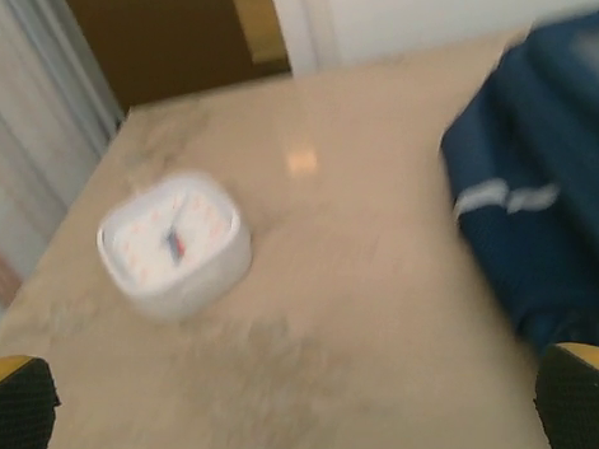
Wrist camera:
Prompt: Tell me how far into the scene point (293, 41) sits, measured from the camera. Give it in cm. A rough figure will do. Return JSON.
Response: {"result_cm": 61}

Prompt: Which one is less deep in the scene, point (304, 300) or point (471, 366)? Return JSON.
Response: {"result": "point (471, 366)"}

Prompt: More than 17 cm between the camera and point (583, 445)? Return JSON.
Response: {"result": false}

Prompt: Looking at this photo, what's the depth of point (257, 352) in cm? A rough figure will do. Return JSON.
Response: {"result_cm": 29}

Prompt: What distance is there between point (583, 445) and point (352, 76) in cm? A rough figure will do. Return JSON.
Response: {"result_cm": 48}

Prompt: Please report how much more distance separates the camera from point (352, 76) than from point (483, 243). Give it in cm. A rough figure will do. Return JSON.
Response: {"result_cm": 27}

